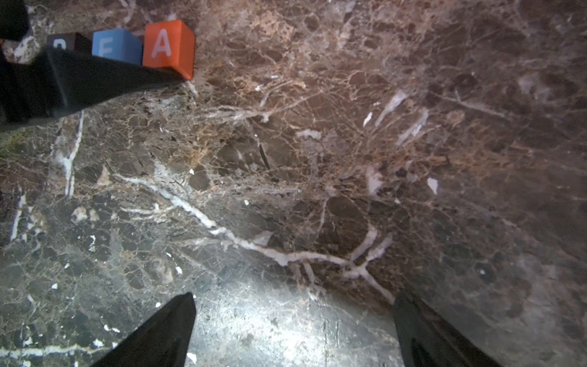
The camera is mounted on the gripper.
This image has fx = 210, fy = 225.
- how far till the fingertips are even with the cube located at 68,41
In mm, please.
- 123 millimetres in the pointing direction.
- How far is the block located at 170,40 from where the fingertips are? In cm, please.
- Roughly 17.0 centimetres.
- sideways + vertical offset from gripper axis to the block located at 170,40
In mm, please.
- You'd move 82 millimetres to the left and 109 millimetres up.
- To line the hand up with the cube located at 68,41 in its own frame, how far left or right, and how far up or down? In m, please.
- The in-plane displacement from the gripper axis to the cube located at 68,41 amounts to 0.171 metres to the left and 0.112 metres up.
